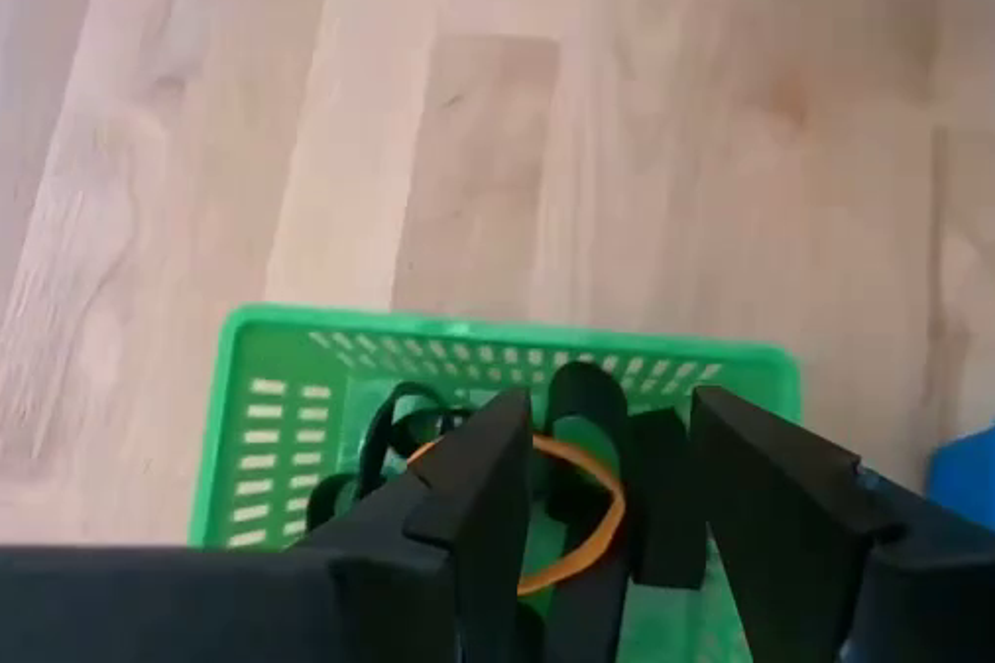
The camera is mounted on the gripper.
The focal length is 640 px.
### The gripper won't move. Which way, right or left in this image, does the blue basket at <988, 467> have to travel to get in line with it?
left

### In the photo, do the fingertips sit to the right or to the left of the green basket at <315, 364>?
right

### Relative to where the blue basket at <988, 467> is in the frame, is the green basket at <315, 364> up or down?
up

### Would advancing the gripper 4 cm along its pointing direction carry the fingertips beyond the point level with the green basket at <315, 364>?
no

